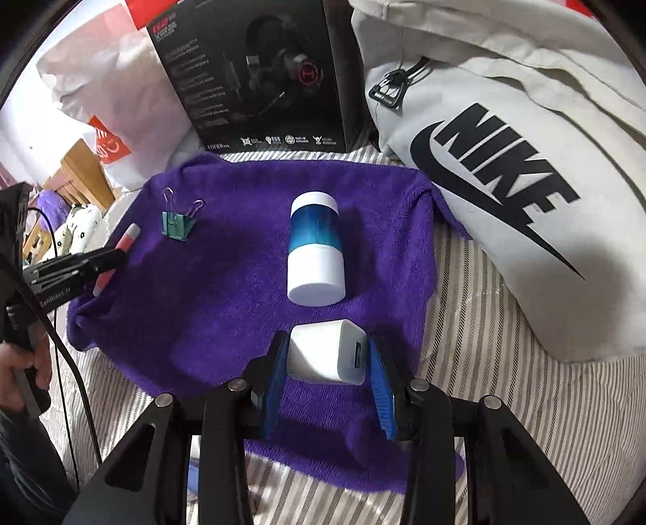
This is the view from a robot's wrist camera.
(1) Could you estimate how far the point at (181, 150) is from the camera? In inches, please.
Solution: Estimated at 11.1 inches.
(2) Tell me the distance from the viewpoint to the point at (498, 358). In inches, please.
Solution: 5.2 inches from the camera.
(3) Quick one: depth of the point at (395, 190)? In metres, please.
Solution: 0.175 metres.
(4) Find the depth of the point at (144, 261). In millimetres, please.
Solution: I'd say 218 millimetres.
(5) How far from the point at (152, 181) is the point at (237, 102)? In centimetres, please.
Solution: I get 14.9 centimetres.
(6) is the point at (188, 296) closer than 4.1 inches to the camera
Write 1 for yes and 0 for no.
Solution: 0
